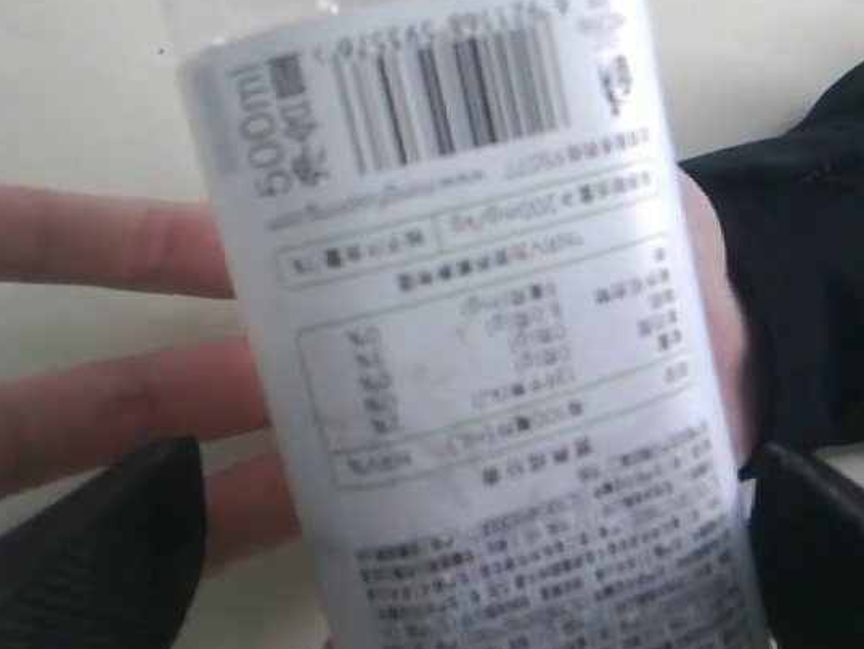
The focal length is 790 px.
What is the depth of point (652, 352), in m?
0.087
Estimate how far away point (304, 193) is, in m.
0.079
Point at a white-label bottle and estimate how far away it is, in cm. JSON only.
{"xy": [429, 130], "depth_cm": 7.9}
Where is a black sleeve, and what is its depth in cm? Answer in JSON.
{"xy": [858, 219], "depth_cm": 19.9}
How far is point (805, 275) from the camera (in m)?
0.192
